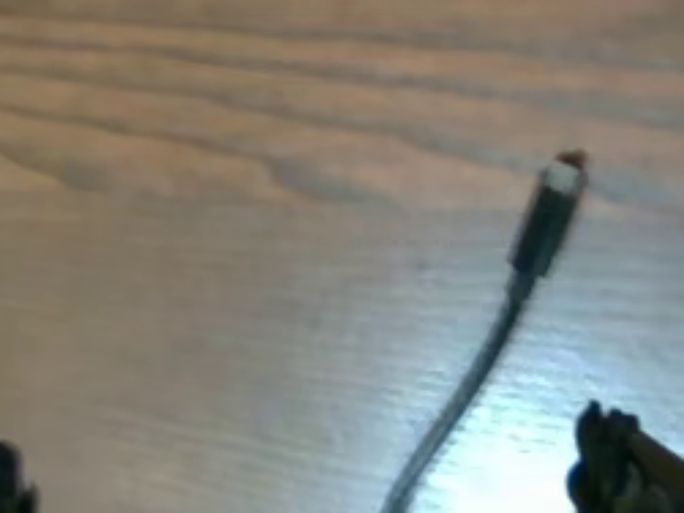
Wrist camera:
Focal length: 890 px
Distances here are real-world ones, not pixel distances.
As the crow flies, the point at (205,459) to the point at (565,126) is 15.5 cm.
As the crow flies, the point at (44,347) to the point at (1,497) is 23.2 cm.
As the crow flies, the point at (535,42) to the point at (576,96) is 1.7 cm.
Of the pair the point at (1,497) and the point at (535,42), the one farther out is the point at (535,42).
